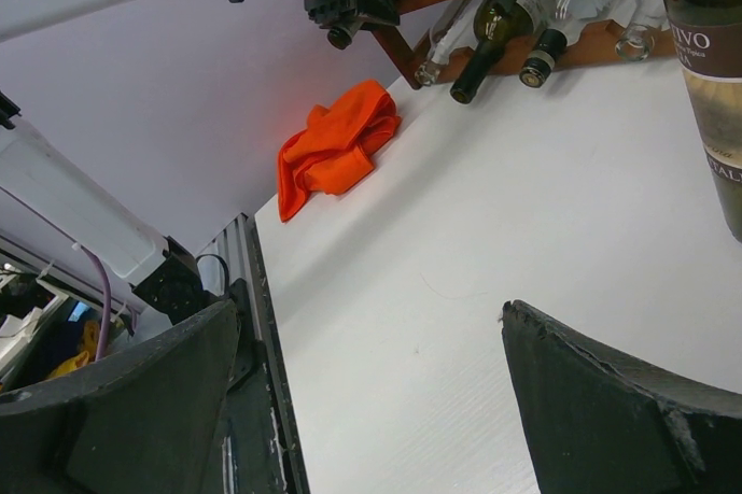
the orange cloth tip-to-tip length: 21 centimetres
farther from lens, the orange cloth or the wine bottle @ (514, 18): The orange cloth
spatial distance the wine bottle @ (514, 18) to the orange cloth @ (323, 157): 31 centimetres
